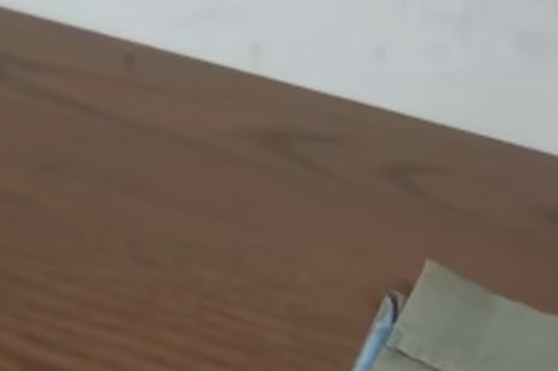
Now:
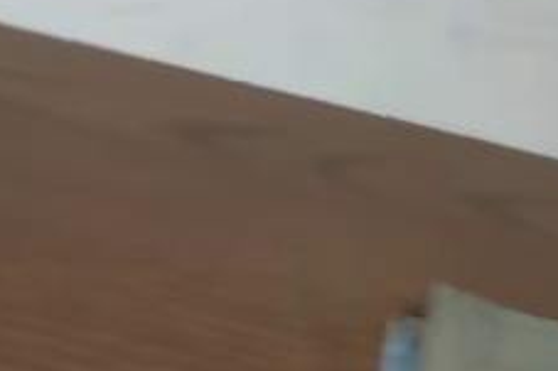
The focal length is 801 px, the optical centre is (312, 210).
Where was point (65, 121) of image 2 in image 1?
[137, 124]
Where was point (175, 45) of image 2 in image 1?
[245, 51]
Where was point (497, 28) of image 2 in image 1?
out of view
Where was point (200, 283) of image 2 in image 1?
[267, 288]
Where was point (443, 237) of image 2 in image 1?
[508, 250]
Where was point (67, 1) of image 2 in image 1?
[142, 6]
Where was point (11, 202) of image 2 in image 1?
[86, 202]
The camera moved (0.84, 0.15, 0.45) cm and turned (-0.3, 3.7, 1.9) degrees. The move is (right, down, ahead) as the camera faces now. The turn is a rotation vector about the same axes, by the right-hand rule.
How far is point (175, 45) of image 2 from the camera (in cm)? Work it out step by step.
Same point in image 1: (245, 51)
Lens distortion: small
Without the rotation = (245, 51) rotated by (0.3, -3.7, -1.9) degrees = (187, 49)
Disparity in x = 187 − 175 = 12 px
Pixels from centre = 187 − 312 = -125 px
Depth = (focal length × move right − pixels from centre × move ahead) ÷ disparity = (801 × 0.84 − (-125) × 0.45) ÷ 12 = (672.84 − (-56.25)) ÷ 12 = 729.09 ÷ 12 = 60.8 cm
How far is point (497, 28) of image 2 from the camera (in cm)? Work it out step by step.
Same point in image 1: out of view, so can't triangulate
Depth by eye ≈ 59.3 cm
